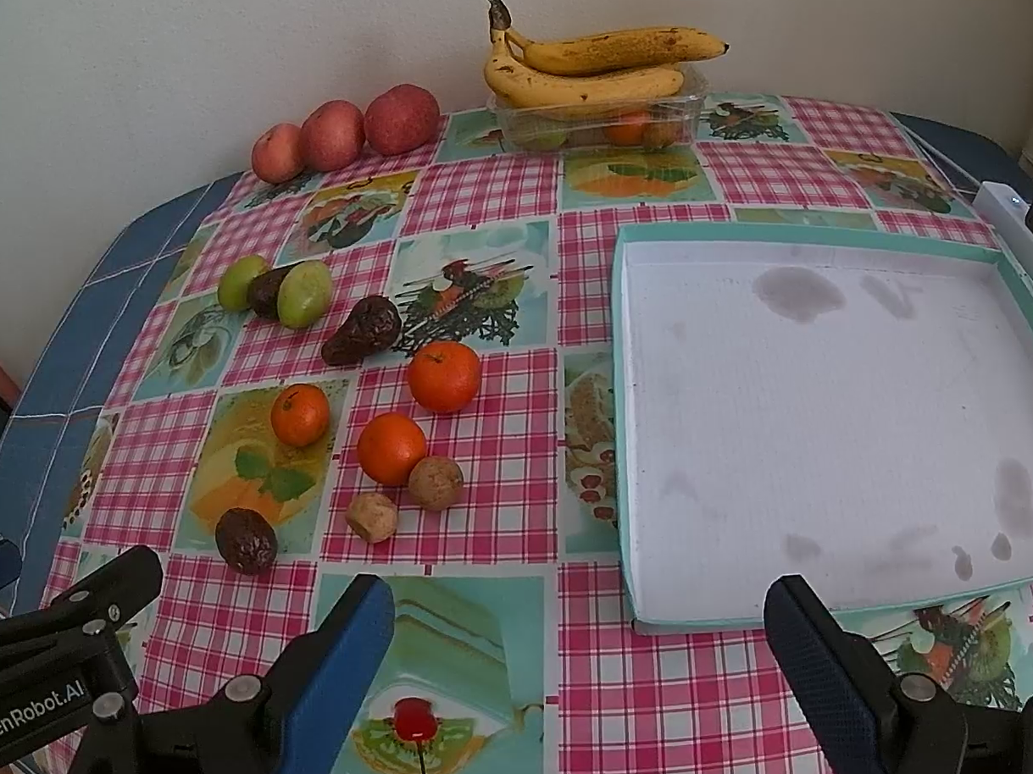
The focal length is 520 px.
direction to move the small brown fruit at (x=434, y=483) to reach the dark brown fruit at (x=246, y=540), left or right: left
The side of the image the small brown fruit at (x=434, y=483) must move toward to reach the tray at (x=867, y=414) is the right.
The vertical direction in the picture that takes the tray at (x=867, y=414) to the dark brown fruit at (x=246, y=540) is down.
